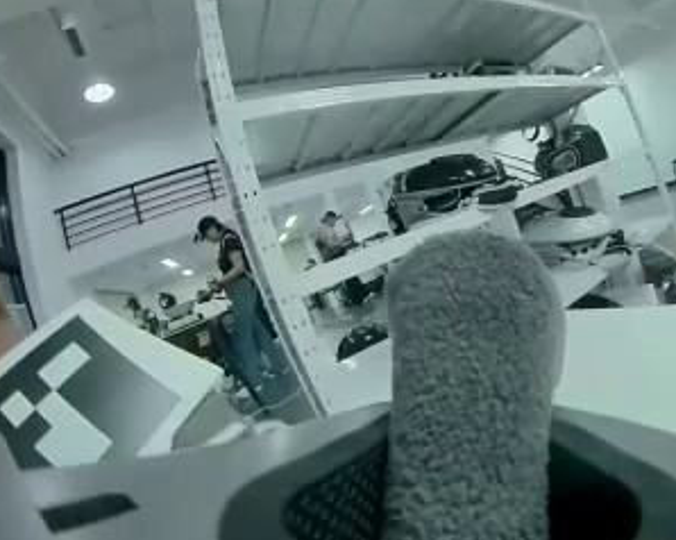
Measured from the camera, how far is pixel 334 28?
1147 mm

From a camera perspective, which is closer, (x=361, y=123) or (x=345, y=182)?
(x=361, y=123)

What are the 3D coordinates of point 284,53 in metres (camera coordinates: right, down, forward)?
(-0.255, -0.824, 1.242)

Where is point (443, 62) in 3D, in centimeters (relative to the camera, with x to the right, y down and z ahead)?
(50.2, -112.0, 158.6)

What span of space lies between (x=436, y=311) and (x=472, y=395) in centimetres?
2.0

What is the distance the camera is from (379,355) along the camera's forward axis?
1266 mm

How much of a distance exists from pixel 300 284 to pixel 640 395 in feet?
2.155

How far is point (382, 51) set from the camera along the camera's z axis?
1.378 metres

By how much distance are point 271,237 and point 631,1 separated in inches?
197.39

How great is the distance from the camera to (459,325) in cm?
7.1

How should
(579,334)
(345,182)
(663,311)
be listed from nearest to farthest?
(663,311), (579,334), (345,182)

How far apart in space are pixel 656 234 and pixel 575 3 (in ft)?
10.629

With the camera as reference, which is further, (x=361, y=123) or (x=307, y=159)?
(x=307, y=159)

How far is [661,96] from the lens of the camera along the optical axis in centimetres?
312.7

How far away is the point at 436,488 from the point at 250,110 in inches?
34.15

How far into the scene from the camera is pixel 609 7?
2522 mm

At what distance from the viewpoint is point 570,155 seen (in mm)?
1399

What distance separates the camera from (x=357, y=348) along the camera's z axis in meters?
1.599

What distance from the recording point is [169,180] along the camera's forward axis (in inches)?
263.85

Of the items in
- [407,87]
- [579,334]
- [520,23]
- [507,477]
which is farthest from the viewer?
[520,23]

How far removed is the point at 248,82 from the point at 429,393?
1591 millimetres

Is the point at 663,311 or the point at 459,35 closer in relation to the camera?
the point at 663,311

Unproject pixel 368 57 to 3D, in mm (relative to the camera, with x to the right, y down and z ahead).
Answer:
(86, -958, 1414)
